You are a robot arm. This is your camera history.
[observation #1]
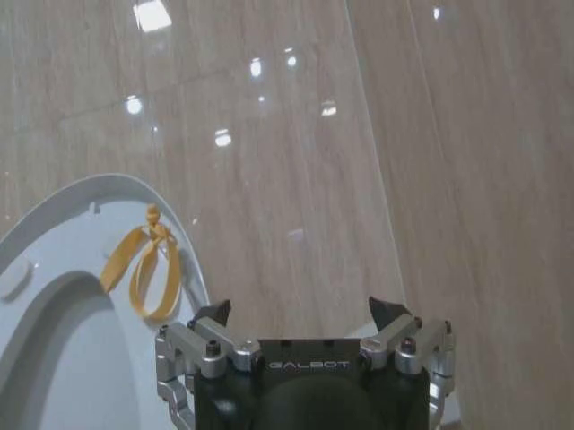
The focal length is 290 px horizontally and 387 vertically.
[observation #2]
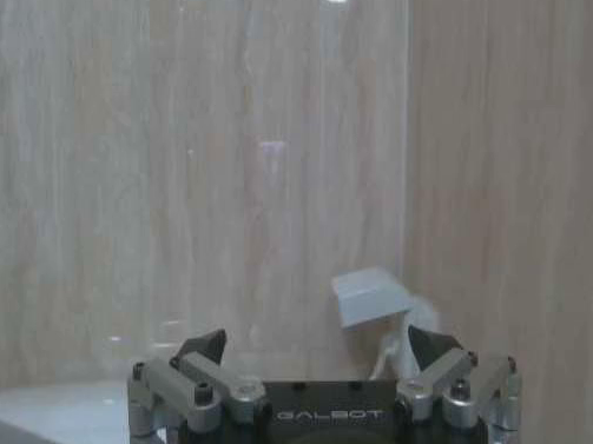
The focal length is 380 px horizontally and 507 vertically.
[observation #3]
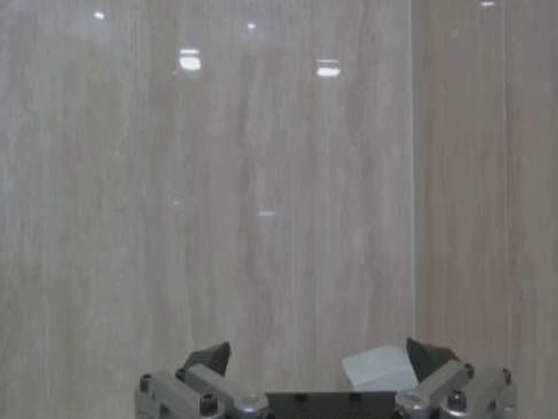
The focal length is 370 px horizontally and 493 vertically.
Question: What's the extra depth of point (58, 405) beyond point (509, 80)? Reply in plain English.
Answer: 19 cm more distance.

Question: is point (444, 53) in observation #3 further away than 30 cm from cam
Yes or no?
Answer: Yes.

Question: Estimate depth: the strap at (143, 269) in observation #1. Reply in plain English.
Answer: Looks like 31 cm.

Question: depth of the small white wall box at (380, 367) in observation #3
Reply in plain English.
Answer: 52 cm or so.

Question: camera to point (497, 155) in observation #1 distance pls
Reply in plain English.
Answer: Close to 27 cm.

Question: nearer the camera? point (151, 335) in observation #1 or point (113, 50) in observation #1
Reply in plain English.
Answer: I'd say point (151, 335) in observation #1.

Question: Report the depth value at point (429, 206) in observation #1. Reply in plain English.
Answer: Somewhere near 42 cm.

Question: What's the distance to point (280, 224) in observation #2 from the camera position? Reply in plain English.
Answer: About 69 cm.

